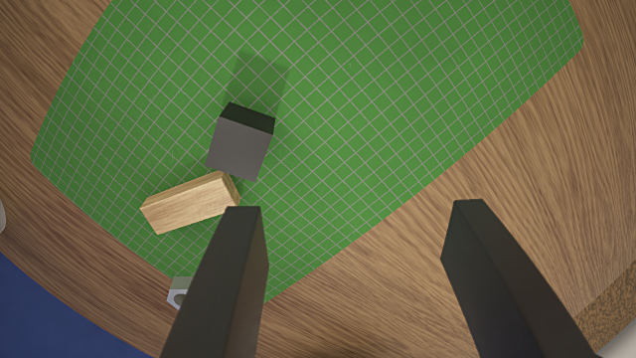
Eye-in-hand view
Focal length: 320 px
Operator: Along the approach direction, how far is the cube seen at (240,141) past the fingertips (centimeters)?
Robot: 10.0 centimeters
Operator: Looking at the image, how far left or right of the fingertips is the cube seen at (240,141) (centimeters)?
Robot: left 5.4 centimeters
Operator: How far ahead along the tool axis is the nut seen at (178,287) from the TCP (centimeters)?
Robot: 11.2 centimeters
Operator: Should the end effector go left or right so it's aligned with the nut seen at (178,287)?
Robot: left
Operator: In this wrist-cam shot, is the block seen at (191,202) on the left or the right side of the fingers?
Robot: left
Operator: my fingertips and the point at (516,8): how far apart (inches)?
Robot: 8.3 inches
